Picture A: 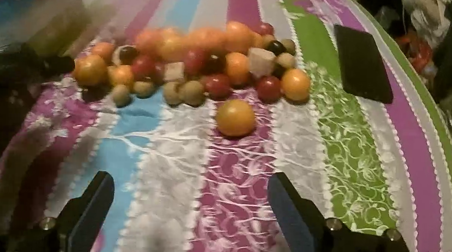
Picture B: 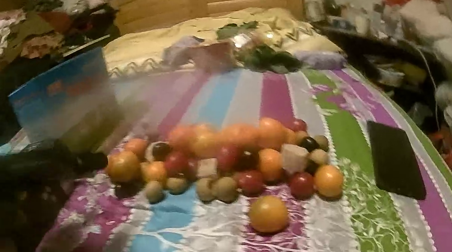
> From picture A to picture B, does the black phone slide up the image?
no
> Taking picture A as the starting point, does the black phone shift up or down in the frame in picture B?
down
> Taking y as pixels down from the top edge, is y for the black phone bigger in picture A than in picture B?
no
